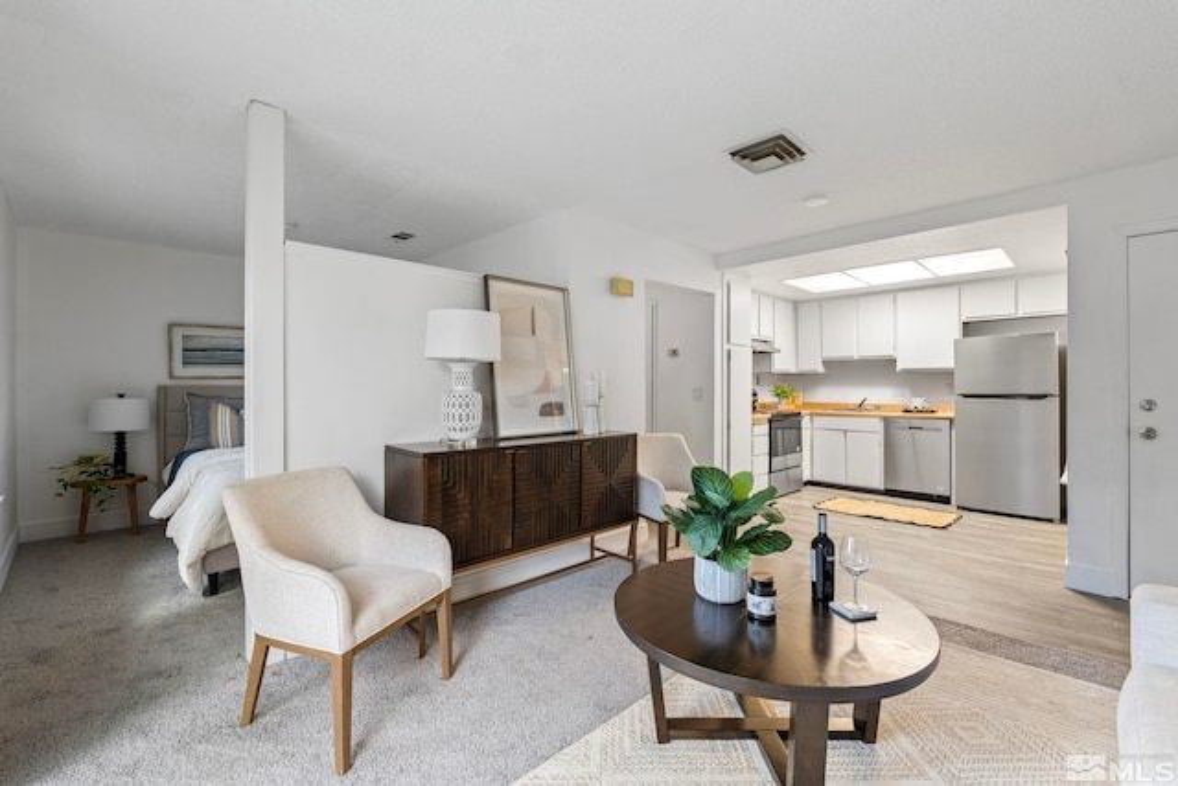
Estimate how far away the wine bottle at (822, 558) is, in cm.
173.7
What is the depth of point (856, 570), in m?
1.665
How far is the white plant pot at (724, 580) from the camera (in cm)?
174.8
